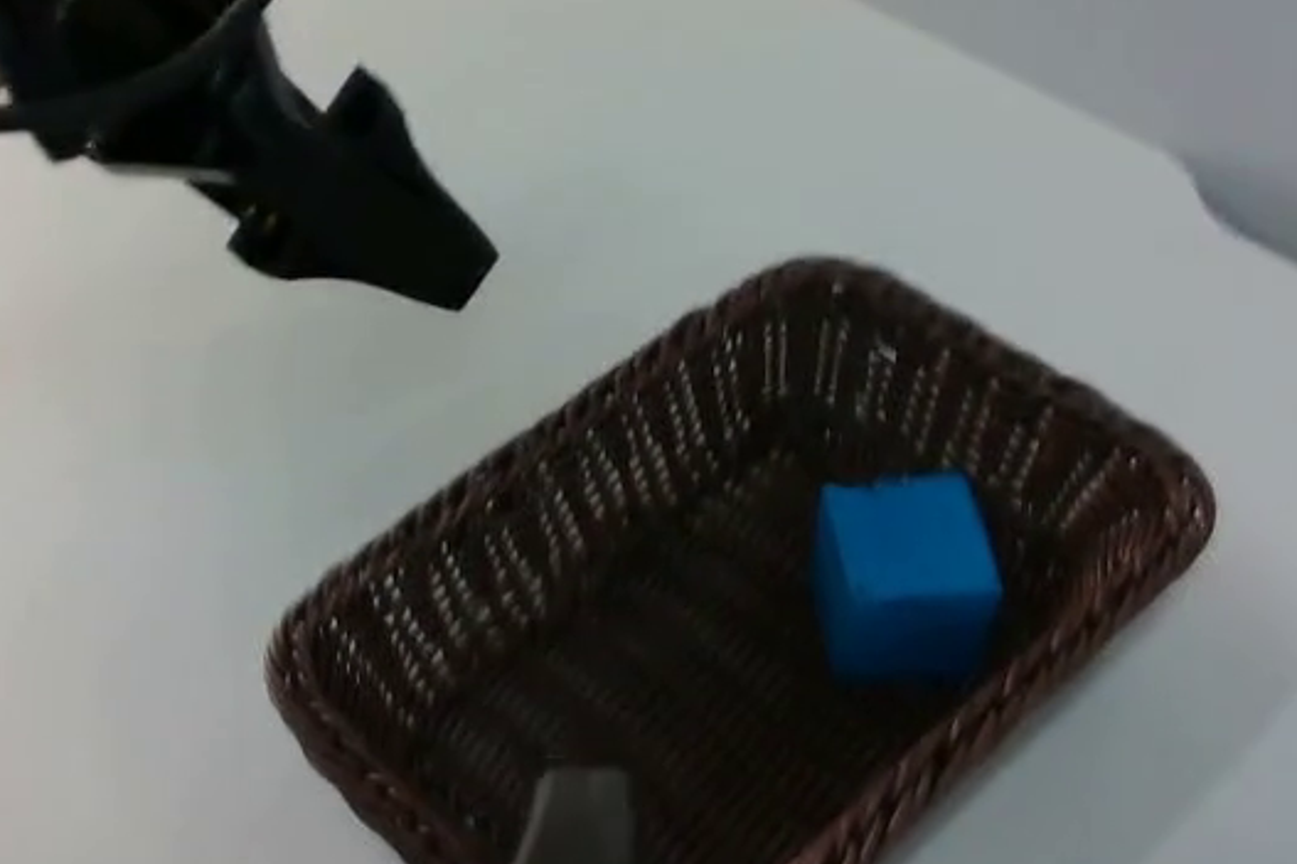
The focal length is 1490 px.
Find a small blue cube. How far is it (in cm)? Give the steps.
Pixel: (904, 560)
Endpoints: (906, 481), (906, 678)
Size in the image = 678 - 481 = 197 px
True size ~ 6.7 cm
Distance = focal length * true size / size in the image = 1490 * 6.7 / 197 = 50.7 cm
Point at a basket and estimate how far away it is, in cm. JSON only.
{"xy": [591, 601], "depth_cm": 55.3}
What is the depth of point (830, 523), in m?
0.499
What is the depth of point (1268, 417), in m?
0.608
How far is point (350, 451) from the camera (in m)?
0.632
